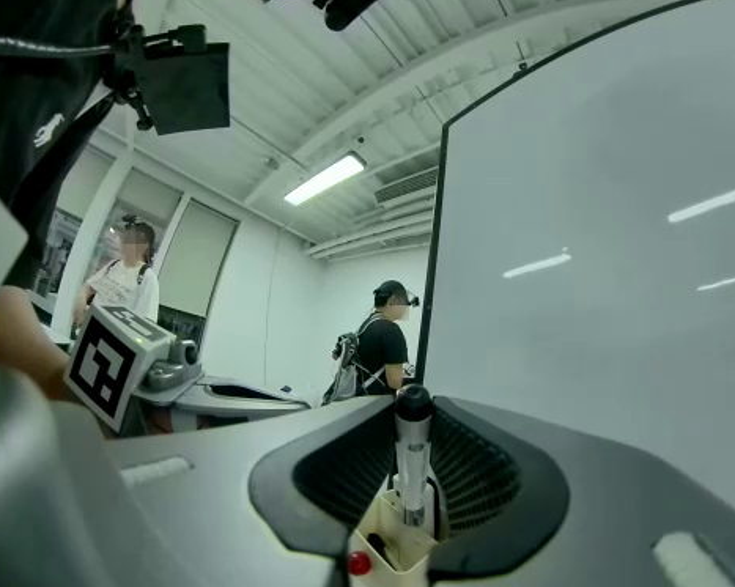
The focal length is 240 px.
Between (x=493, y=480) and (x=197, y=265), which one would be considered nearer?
(x=493, y=480)

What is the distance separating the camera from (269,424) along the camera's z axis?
0.079m

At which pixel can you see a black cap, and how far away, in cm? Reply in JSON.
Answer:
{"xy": [413, 400], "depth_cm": 9.9}

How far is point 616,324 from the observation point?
0.144m

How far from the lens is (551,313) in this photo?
0.203m

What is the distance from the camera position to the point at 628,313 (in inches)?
5.31

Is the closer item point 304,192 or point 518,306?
point 518,306

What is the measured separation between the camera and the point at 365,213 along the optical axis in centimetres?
305.4

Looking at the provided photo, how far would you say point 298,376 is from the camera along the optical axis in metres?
3.802

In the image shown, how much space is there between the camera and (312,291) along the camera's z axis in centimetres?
409.0

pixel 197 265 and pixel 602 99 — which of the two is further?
pixel 197 265

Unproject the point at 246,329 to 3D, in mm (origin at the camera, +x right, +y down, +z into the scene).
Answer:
(-1782, 532, 3396)

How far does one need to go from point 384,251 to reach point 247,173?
6.648 feet

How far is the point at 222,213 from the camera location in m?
3.243

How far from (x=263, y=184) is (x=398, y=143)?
164.8cm

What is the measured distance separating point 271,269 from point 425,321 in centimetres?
371.8

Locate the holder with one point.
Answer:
(391, 557)

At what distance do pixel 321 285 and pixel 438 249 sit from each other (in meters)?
3.924

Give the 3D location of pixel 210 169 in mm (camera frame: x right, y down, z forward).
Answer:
(-2059, -1525, 2623)
